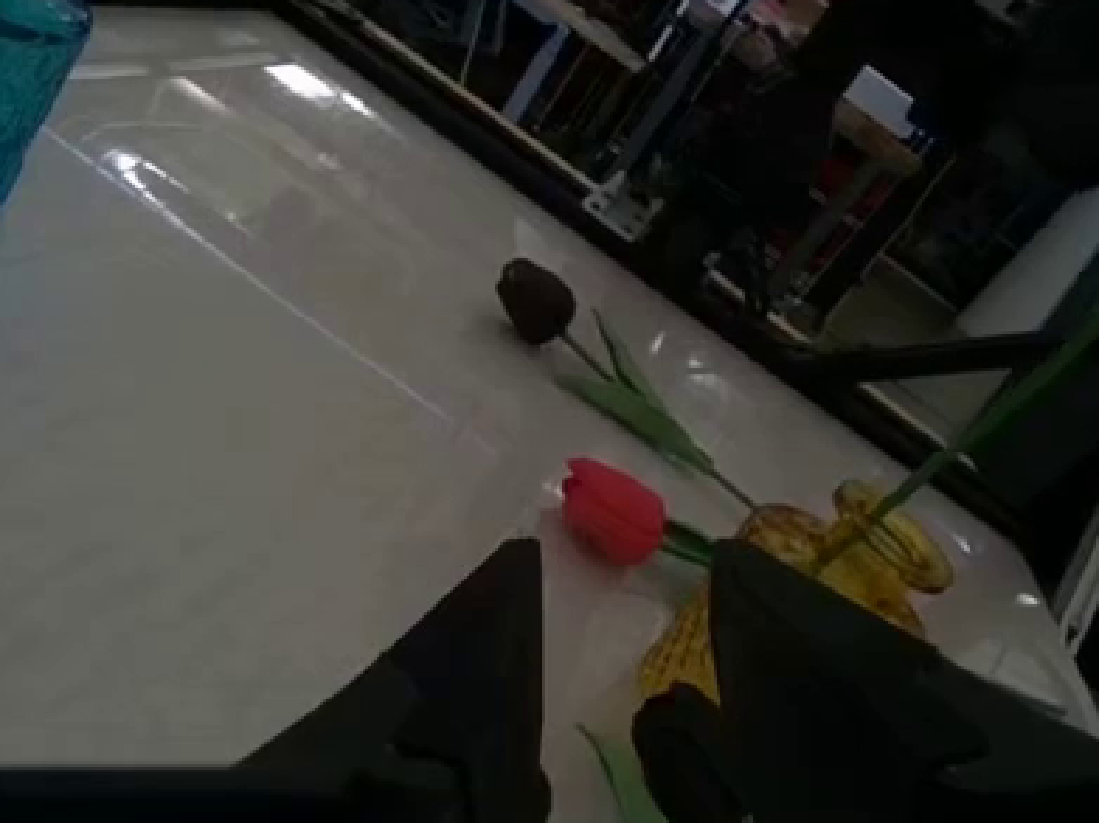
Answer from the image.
How wide does the hand have to open to take the red flower located at (611, 504)? [m] Number only.
=> 0.032
Tell me the distance from the viewpoint to the red flower located at (611, 504). [m] Number only.
=> 0.367
From the camera, how far is the leaf located at (611, 400)? [m] Number only.
=> 0.492
Need to know how long the red flower located at (611, 504) is before moving on. [m] Number only.
=> 0.046
